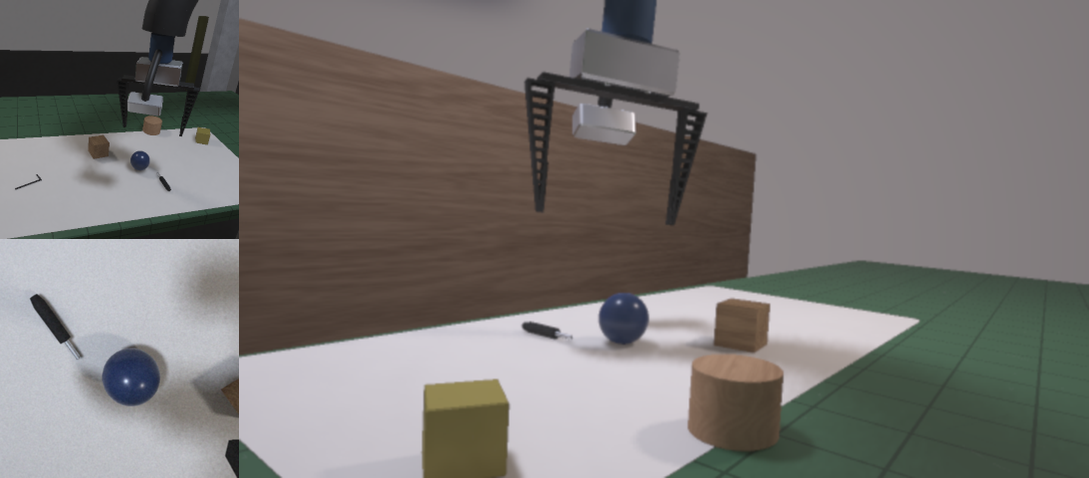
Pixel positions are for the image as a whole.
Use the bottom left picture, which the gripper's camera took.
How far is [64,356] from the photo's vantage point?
193 mm

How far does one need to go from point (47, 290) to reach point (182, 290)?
0.328 ft

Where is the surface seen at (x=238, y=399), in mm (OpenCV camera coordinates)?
(89, 31, 176)

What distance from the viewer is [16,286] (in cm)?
17.4

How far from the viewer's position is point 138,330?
0.597 ft

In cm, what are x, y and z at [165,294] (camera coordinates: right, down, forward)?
(3.4, -4.7, 17.1)

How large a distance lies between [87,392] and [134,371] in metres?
0.067

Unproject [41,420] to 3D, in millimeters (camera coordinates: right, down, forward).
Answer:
(-72, 57, 217)

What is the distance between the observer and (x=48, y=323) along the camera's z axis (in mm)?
173

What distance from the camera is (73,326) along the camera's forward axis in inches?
7.21

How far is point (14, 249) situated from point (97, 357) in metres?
0.098

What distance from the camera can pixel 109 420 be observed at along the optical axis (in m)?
0.214

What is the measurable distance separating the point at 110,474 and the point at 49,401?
100 mm

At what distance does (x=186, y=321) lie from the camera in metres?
0.178

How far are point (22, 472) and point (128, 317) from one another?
19.4cm

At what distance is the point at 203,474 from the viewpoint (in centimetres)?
23.3

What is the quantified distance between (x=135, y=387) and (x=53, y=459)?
13.9cm

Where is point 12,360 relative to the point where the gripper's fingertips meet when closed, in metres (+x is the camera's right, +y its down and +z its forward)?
(-0.079, -0.034, 0.102)

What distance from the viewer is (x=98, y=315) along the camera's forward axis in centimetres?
17.9
